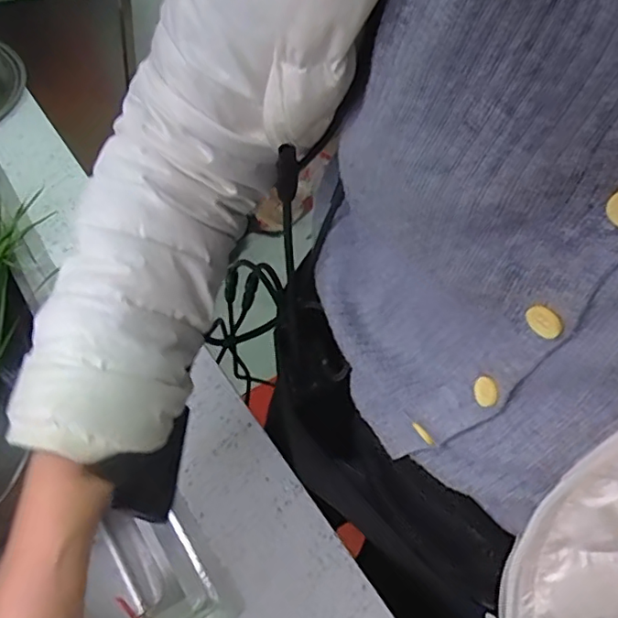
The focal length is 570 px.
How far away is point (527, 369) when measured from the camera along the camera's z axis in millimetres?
231

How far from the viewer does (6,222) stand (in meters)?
0.558

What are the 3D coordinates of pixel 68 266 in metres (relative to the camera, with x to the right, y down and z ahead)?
(-0.134, -0.023, 0.303)

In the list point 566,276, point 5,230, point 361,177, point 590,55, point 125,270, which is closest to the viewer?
point 590,55

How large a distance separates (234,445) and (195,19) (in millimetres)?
334

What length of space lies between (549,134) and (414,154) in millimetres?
46

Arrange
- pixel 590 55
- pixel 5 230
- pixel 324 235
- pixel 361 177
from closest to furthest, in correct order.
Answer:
pixel 590 55
pixel 361 177
pixel 324 235
pixel 5 230

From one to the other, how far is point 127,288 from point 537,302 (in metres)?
0.192

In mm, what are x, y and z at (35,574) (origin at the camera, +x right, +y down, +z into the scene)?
(-131, 127, 269)

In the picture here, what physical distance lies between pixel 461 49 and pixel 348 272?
0.159 metres

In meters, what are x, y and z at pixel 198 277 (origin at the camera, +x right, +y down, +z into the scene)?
(-0.063, -0.018, 0.318)

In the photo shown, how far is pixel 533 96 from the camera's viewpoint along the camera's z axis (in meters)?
0.182

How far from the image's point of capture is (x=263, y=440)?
1.598 ft

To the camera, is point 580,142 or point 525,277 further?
point 525,277

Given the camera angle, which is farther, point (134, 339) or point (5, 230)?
point (5, 230)

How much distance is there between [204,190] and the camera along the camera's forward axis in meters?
0.317

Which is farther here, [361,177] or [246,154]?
[246,154]

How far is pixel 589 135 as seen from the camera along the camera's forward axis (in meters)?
0.173

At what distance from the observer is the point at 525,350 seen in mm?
229

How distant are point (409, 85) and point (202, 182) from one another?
148 mm

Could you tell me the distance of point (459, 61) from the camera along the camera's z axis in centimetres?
18.8

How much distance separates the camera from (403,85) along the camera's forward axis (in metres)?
0.208

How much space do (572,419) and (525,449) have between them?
0.080 feet
